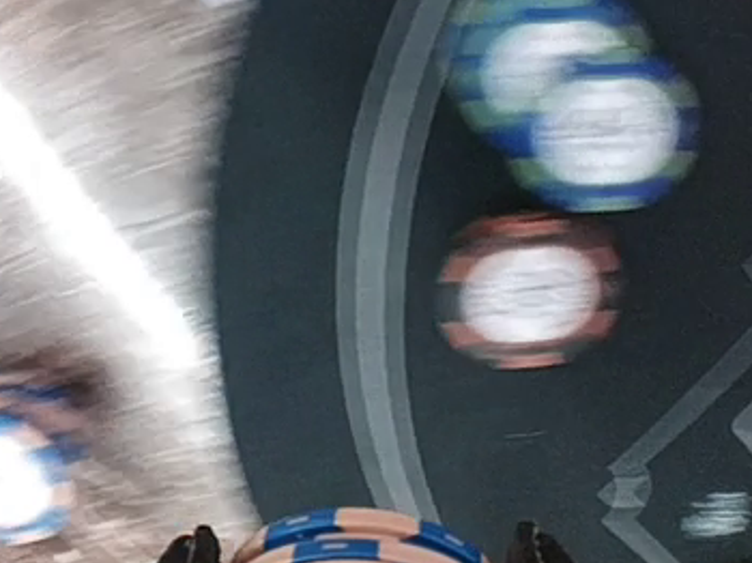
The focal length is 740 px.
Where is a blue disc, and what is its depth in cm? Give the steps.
Position in the image: (611, 136)
Endpoints: (604, 56), (604, 211)
Apparent span = 211 - 56 = 155 px
True span: about 3.8 cm
Depth = focal length * true span / apparent span = 740 * 3.8 / 155 = 18.1 cm
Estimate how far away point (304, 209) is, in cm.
19.4
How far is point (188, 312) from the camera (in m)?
0.200
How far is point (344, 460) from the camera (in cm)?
20.4
